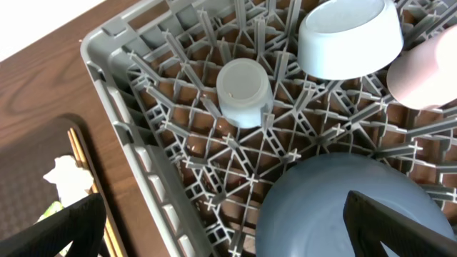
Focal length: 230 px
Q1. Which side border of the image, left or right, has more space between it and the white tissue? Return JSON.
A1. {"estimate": "right"}

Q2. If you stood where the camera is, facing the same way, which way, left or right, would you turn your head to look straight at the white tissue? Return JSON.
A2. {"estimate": "left"}

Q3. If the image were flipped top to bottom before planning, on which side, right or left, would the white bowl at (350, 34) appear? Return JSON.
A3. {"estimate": "right"}

